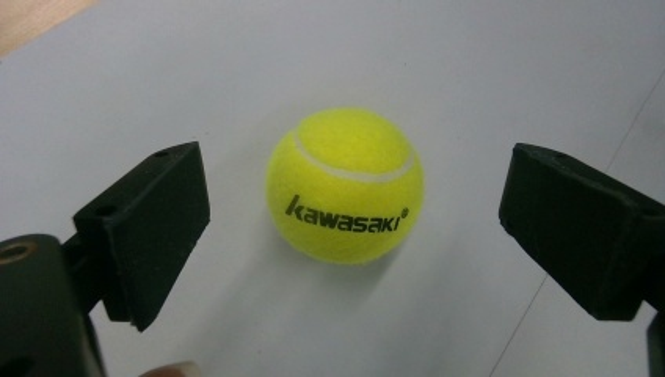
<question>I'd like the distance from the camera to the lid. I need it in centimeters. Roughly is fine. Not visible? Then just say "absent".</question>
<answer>absent</answer>
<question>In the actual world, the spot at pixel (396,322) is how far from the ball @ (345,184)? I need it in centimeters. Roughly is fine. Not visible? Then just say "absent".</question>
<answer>9</answer>
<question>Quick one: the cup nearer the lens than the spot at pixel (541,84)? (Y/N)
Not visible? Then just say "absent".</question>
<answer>absent</answer>
